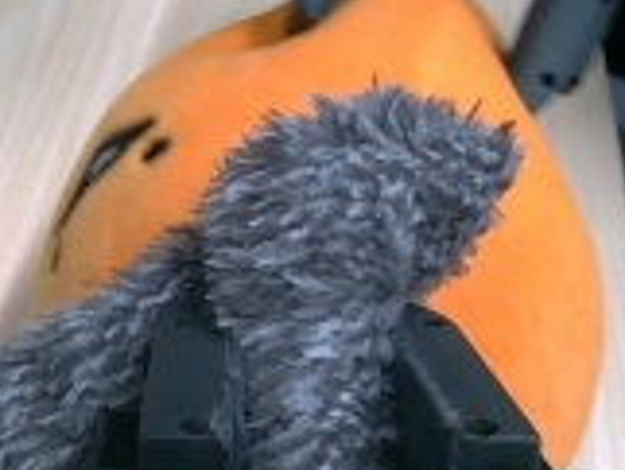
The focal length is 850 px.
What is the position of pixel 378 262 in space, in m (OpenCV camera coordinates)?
(0.007, 0.003, 0.099)

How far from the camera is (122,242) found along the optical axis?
0.137 m

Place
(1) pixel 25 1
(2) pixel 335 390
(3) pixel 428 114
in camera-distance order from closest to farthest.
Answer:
(2) pixel 335 390 < (3) pixel 428 114 < (1) pixel 25 1

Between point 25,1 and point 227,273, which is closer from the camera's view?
point 227,273

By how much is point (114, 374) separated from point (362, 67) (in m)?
0.081

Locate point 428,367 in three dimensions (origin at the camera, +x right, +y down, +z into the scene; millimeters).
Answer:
(12, 14, 88)

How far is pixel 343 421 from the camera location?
0.086 m

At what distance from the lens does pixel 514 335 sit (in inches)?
4.85

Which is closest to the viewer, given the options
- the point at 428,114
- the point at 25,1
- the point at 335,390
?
the point at 335,390

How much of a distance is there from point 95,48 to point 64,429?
234 mm

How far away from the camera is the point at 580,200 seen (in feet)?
1.061

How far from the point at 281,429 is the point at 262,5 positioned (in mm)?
286

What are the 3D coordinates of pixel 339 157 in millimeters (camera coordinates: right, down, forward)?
(3, -9, 105)

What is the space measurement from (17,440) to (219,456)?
0.092ft

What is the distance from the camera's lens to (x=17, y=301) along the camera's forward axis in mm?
220

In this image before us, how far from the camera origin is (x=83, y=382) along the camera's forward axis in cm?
9.2

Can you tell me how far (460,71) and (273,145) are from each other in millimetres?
62

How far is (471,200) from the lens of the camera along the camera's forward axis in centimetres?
11.0

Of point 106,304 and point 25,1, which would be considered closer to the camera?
point 106,304

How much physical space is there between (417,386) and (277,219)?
26mm

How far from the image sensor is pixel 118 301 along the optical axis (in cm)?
10.1

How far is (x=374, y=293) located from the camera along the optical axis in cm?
9.8
